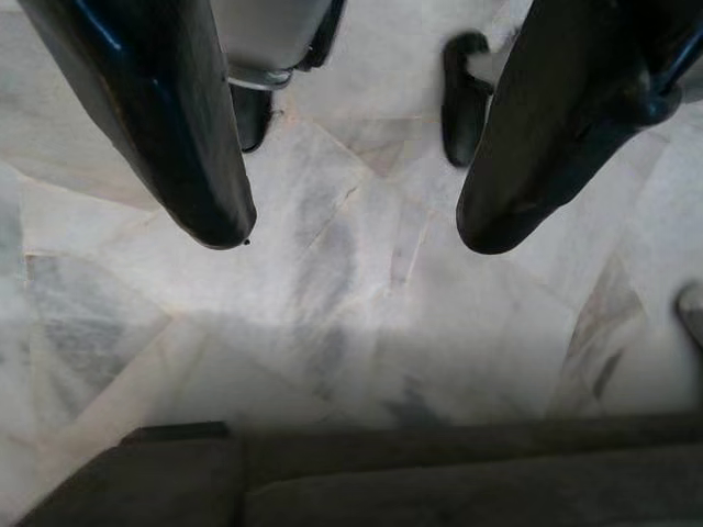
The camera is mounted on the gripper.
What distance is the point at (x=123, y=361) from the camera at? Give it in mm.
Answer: 588
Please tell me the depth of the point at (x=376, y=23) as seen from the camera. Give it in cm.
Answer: 59.7
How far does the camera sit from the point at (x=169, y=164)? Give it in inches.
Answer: 2.5
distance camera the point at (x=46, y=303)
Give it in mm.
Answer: 561
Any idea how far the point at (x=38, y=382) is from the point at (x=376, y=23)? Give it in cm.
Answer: 66.4
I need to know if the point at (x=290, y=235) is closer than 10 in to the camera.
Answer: no
